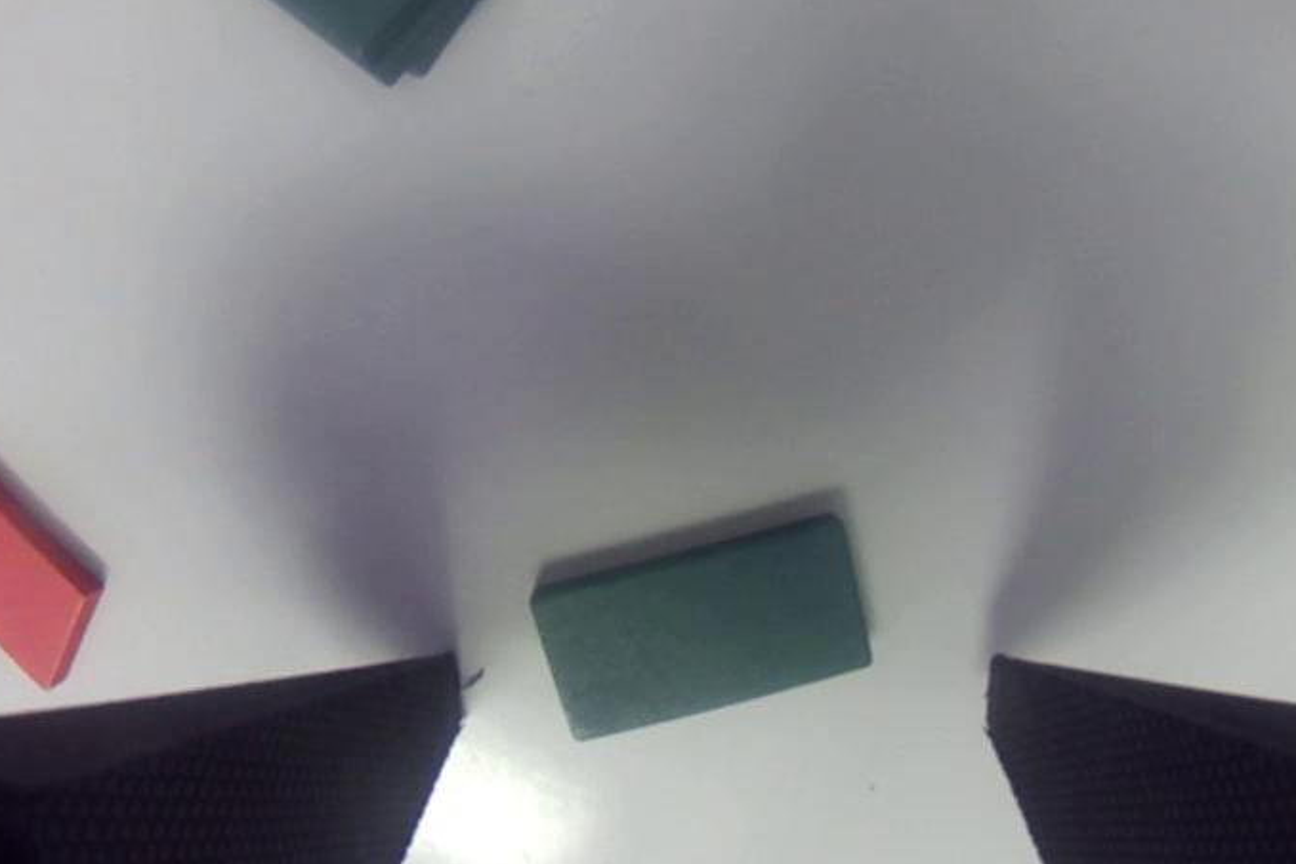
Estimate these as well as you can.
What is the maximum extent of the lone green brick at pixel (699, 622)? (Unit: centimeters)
My estimate is 4 centimeters.

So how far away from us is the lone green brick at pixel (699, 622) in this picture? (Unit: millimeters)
I'd estimate 113 millimeters.

